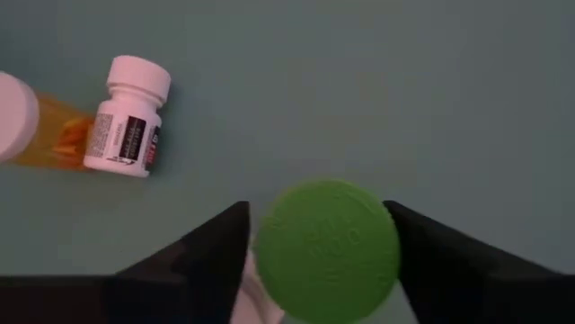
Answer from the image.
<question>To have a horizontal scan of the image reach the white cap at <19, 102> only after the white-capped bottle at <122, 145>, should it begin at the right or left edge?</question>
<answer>right</answer>
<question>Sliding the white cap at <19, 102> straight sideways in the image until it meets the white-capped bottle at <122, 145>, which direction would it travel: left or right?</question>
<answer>right</answer>
